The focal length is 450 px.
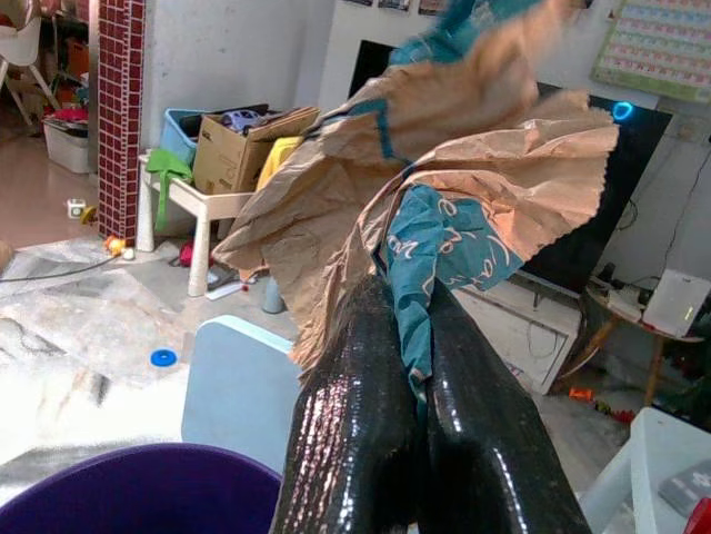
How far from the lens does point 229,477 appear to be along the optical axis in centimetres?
40.2

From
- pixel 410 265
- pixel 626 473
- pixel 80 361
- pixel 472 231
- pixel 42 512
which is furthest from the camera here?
pixel 80 361

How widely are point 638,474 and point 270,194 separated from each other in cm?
88.6

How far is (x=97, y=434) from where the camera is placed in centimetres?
108.0

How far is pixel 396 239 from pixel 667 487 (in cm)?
85.3

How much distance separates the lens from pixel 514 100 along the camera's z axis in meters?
0.14

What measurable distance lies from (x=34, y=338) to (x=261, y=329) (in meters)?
1.16

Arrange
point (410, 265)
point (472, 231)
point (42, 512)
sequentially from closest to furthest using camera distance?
1. point (410, 265)
2. point (472, 231)
3. point (42, 512)

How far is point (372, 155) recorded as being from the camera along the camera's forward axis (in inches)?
5.91

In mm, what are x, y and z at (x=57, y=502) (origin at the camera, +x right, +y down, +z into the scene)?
(-230, 187, 355)

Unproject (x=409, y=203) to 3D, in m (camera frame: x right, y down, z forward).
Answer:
(0.014, -0.014, 0.106)

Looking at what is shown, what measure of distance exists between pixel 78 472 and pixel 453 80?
0.40 meters

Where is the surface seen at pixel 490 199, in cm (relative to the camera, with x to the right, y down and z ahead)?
(3.8, -1.7, 12.1)

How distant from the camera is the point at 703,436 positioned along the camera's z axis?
86.1 cm

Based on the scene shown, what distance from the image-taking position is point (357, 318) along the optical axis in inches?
2.78

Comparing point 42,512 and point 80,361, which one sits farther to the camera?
point 80,361

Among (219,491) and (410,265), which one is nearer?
(410,265)

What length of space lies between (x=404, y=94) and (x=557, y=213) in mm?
60

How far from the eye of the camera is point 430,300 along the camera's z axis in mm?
73

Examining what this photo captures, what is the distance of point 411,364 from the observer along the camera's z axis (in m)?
0.06

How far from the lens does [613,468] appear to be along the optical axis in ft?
3.00

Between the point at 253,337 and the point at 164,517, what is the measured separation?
0.610 ft
